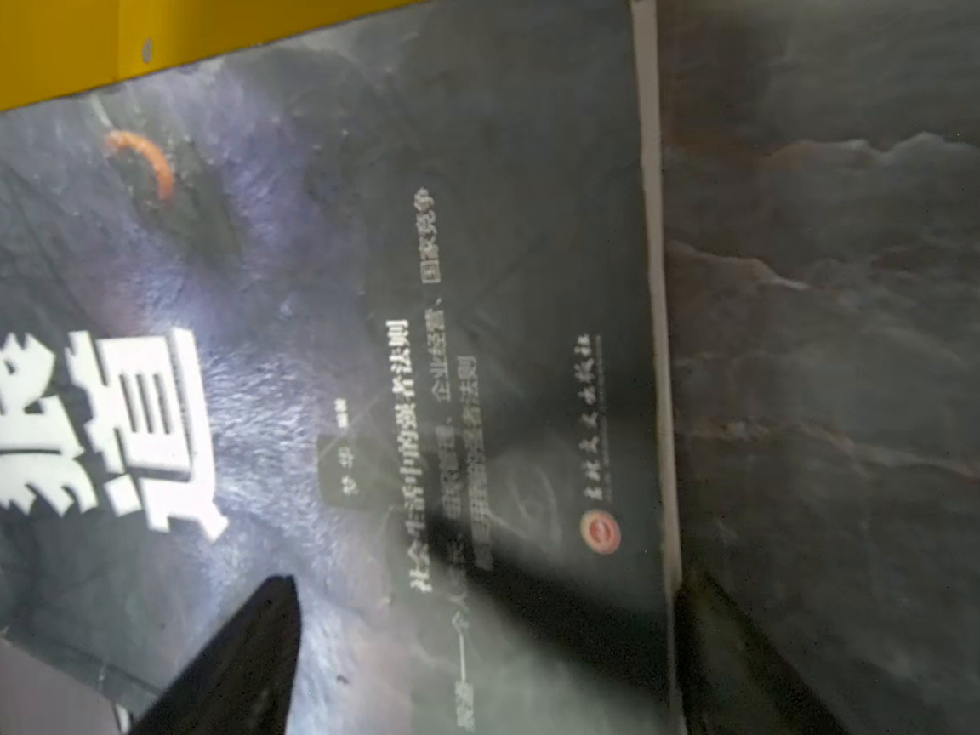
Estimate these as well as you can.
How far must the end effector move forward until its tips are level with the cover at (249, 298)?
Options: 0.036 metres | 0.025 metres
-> 0.036 metres
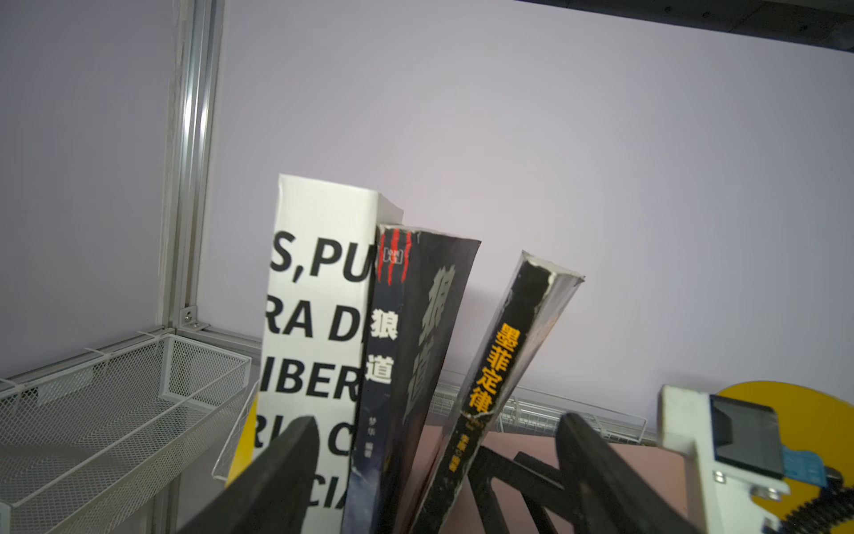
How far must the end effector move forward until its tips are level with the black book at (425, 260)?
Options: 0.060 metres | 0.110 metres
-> 0.060 metres
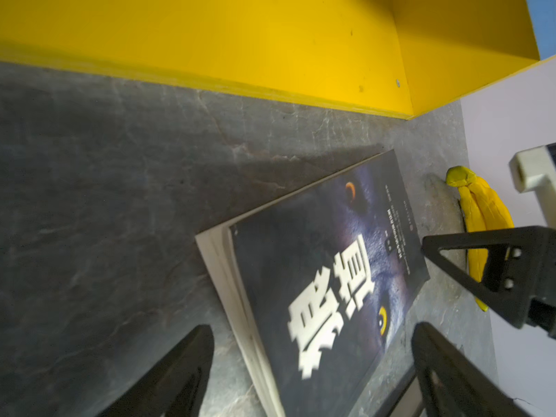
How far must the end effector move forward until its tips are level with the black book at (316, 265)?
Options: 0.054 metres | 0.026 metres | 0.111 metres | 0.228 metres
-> 0.054 metres
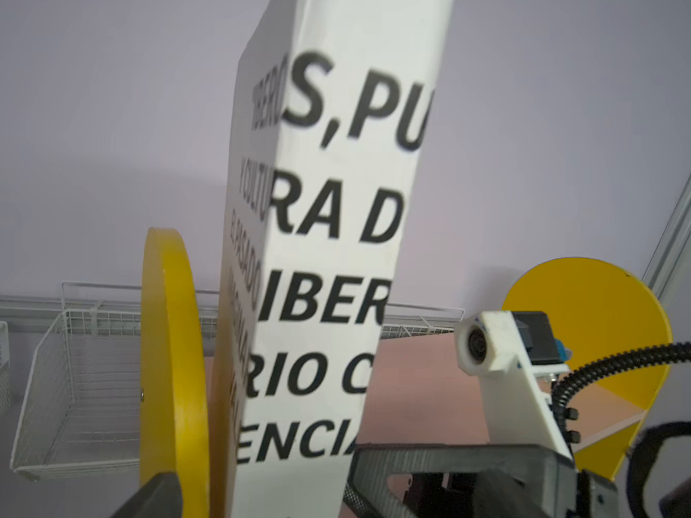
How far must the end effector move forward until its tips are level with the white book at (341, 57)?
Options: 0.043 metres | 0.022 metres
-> 0.022 metres
